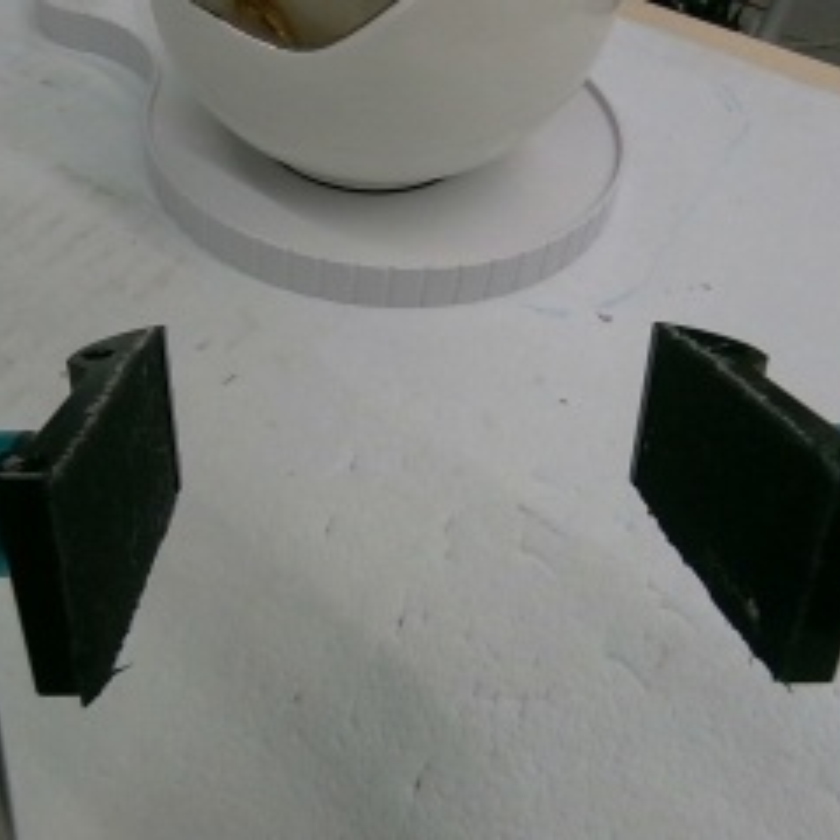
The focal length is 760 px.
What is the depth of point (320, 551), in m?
0.176
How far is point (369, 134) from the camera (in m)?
0.201
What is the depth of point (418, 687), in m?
0.158
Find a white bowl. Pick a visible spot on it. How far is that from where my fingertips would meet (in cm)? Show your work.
Where the fingertips would meet: pixel (405, 463), depth ~ 11.2 cm
White bowl: pixel (404, 92), depth ~ 18.7 cm
Forward = object depth - fingertip depth = 18.7 - 11.2 = 7.5 cm
Right of the fingertips ~ 0.6 cm
Down from the fingertips ~ -8.7 cm
Straight-line distance = sqrt(forward**2 + right**2 + down**2) = sqrt(7.5**2 + 0.6**2 + (-8.7)**2) = 11.5 cm
